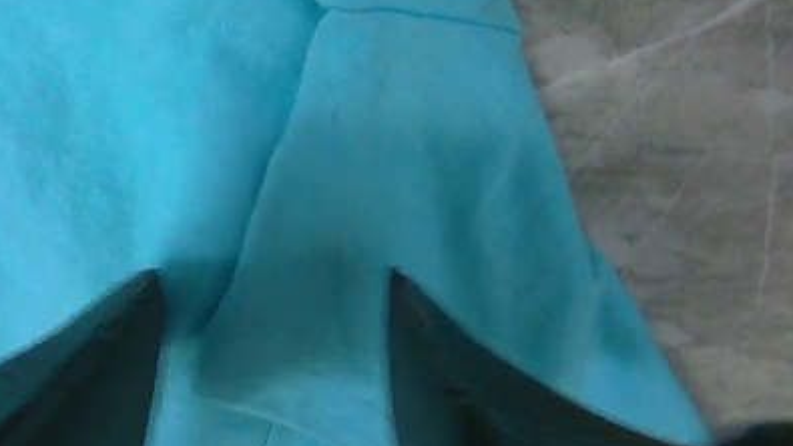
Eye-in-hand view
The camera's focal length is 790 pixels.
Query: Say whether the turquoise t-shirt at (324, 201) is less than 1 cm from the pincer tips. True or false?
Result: False.
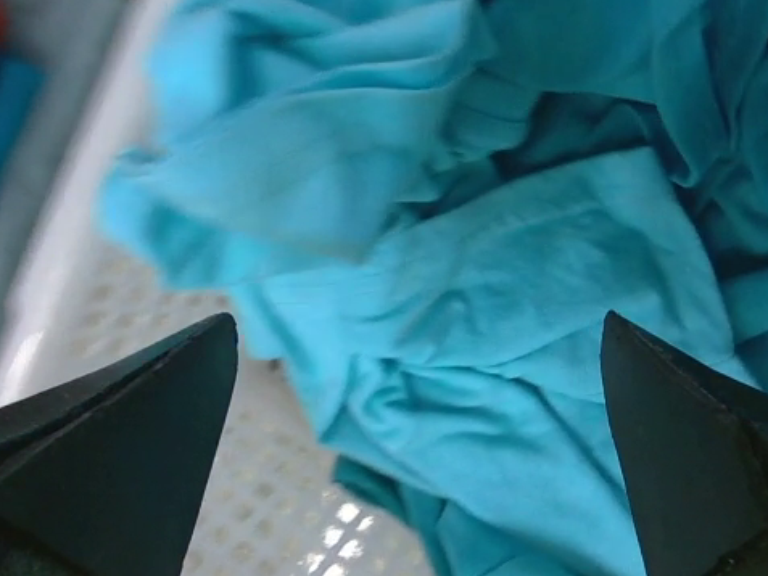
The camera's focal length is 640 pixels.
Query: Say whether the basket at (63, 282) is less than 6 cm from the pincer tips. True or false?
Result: False.
